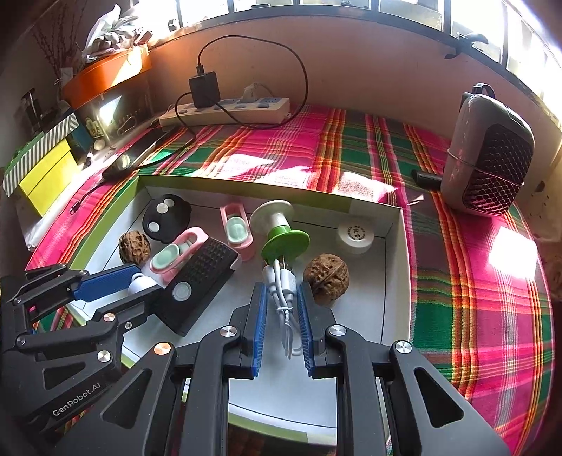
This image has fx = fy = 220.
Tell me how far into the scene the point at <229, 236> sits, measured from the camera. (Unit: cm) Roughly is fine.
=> ~14 cm.
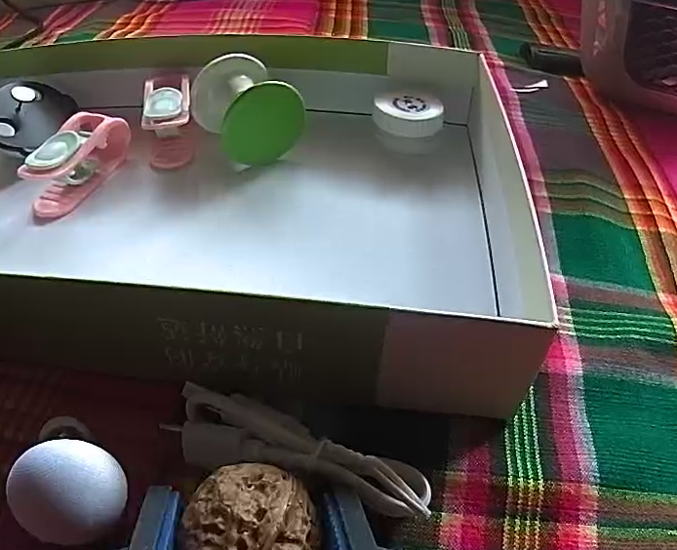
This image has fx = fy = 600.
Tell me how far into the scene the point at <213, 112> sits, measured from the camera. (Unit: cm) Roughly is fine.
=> ~22 cm.
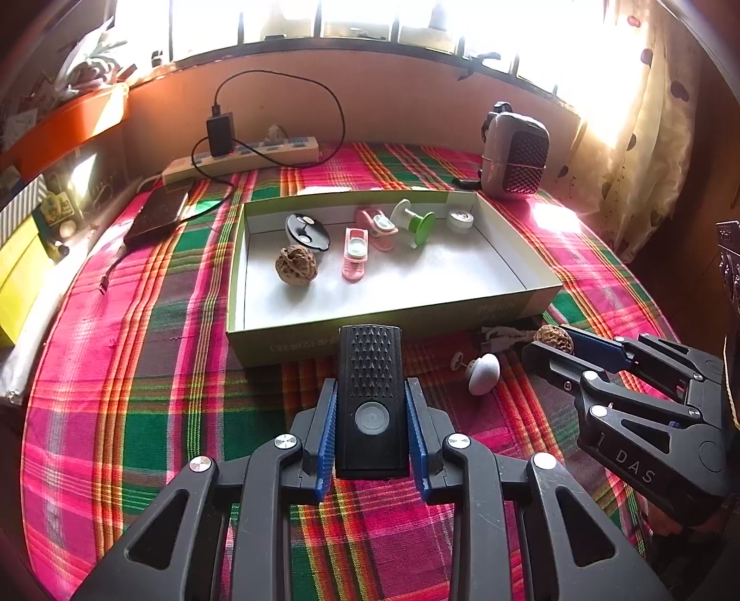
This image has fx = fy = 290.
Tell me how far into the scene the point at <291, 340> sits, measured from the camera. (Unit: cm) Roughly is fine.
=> ~15 cm.
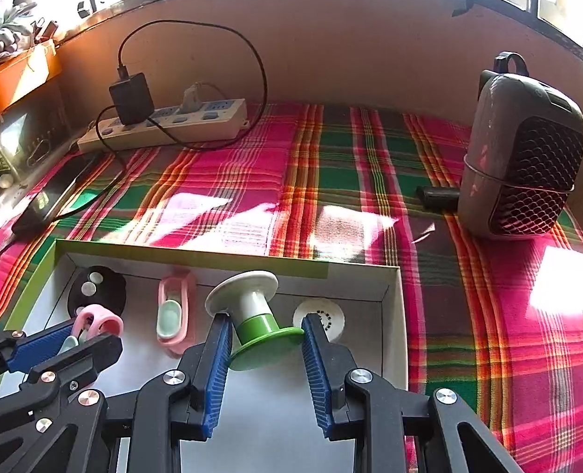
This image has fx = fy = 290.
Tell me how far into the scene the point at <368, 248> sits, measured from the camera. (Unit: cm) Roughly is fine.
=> ~20 cm.
